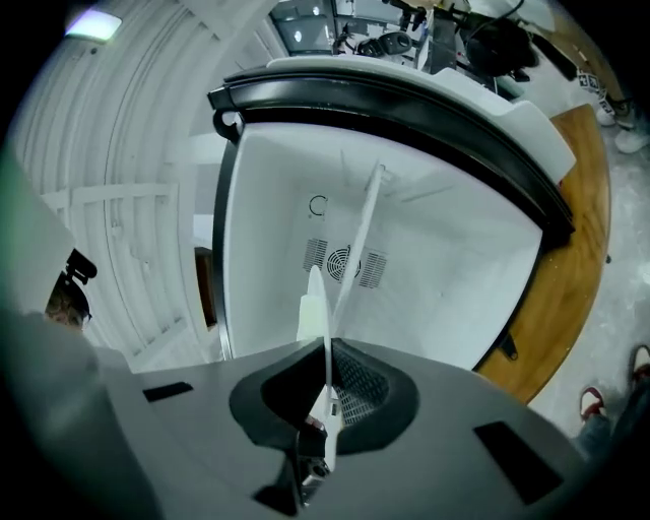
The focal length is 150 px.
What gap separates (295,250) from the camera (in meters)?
0.378

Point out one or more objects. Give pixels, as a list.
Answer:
- fan vent [343, 263]

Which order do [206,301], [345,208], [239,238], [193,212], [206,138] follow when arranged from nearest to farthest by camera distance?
[239,238], [345,208], [206,138], [193,212], [206,301]

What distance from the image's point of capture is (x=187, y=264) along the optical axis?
5.573ft

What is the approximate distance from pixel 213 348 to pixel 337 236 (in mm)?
3811

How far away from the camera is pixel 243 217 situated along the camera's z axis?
223 mm

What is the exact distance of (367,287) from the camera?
1.294 ft

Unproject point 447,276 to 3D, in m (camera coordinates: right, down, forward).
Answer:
(0.331, 0.039, 0.353)

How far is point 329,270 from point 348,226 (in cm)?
11.5

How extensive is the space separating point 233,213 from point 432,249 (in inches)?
17.48

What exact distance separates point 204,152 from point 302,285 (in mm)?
1798

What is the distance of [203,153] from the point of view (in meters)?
1.111

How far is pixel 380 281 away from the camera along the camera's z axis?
1.275 feet

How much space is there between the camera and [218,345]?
271.4cm

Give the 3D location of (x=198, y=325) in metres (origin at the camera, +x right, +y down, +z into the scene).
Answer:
(-2.138, 1.061, 2.039)

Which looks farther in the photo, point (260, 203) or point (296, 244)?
point (296, 244)

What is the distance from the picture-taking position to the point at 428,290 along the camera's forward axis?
0.370 metres

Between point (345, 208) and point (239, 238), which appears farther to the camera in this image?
point (345, 208)
